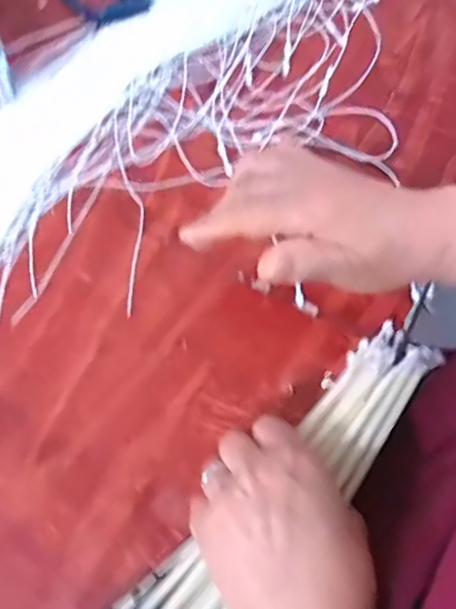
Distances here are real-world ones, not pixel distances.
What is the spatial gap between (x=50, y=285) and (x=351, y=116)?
27.9cm

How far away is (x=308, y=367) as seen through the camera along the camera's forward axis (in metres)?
0.374

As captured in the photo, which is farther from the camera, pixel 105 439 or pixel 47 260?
pixel 47 260

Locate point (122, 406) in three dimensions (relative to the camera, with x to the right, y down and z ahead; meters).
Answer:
(-0.071, 0.069, 0.372)

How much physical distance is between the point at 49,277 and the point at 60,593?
21.2cm

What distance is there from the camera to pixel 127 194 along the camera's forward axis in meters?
0.434

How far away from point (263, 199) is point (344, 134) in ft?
0.582

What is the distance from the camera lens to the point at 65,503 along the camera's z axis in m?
0.356

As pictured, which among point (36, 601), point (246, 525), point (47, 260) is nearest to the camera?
point (246, 525)

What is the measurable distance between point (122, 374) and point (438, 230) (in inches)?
8.92

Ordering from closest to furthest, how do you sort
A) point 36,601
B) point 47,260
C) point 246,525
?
point 246,525 < point 36,601 < point 47,260

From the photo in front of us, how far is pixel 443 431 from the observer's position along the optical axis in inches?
13.12

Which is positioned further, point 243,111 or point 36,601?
point 243,111

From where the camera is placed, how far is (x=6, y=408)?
37.8 centimetres

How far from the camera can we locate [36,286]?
41.1cm

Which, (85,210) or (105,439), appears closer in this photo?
(105,439)

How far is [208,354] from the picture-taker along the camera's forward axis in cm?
38.4

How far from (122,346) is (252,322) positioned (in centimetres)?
9.4

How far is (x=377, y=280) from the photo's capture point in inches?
11.59

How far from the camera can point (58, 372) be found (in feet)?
1.257

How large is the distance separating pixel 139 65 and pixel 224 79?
2.98 inches

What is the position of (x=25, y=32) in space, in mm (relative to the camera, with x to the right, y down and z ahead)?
(-198, -265, 521)

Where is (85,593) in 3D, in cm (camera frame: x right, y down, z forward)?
(-8.6, 17.4, 33.7)
